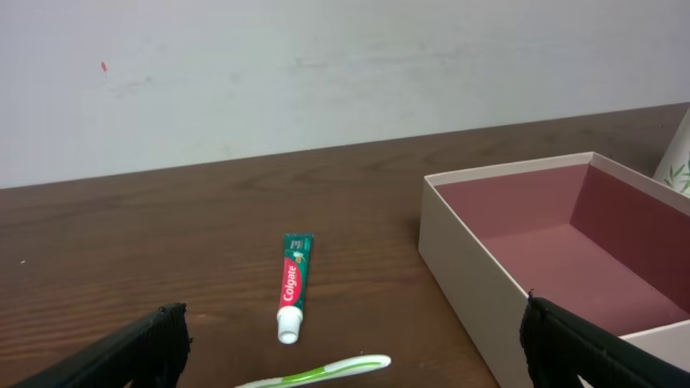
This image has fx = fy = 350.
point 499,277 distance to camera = 23cm.
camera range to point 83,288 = 35cm.
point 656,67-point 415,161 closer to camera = Point 415,161.
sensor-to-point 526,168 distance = 35cm.
